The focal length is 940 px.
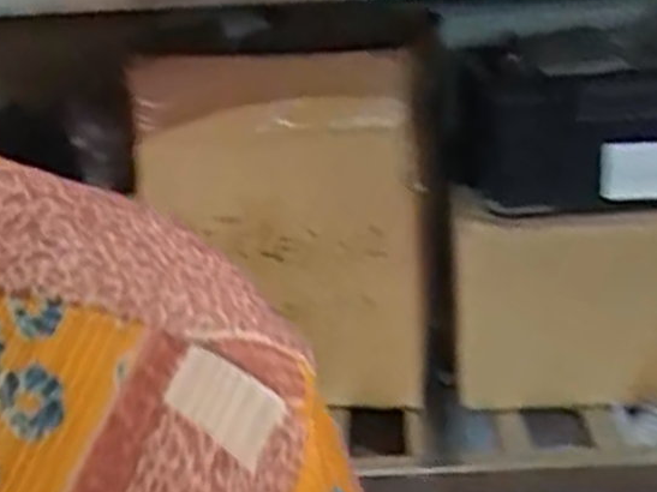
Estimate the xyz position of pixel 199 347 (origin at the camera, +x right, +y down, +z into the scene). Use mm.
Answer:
(-20, 16, 149)

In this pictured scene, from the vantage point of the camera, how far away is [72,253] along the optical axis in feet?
0.485

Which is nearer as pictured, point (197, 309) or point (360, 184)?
point (197, 309)

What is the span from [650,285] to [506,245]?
0.144m

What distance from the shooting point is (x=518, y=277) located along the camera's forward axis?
33.83 inches

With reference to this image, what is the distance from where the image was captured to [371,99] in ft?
2.744

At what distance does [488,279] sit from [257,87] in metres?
0.332

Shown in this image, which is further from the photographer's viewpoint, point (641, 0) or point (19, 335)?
point (641, 0)

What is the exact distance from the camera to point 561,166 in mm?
862

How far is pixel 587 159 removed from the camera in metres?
0.854

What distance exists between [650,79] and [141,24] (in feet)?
1.609

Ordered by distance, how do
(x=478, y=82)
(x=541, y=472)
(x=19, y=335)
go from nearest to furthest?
(x=19, y=335) < (x=541, y=472) < (x=478, y=82)

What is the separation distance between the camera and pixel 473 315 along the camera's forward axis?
2.925 feet

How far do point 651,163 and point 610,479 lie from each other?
284mm

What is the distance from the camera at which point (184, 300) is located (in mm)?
152

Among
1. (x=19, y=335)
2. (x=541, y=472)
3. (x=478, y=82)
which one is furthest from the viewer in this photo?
(x=478, y=82)

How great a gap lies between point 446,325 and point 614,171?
0.213 meters

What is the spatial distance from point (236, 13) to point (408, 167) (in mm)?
424

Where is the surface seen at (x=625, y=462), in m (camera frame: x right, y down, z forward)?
(0.257, 0.188, 0.804)

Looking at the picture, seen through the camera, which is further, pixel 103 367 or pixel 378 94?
pixel 378 94

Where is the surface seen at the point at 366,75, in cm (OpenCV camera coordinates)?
(3.5, -15.5, 84.7)

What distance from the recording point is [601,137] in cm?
85.5

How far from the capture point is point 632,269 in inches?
32.96
